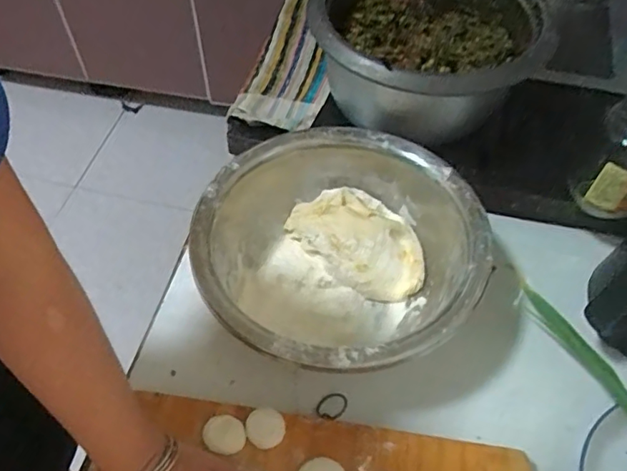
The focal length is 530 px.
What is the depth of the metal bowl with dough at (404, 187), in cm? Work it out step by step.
Edge pixels: (187, 249), (492, 249)
Physical size: about 30.7 cm
Size in pixels = 492 - 187 = 305 px
Distance from the camera = focal length * physical size / size in pixels = 530 * 30.7 / 305 = 53.3 cm
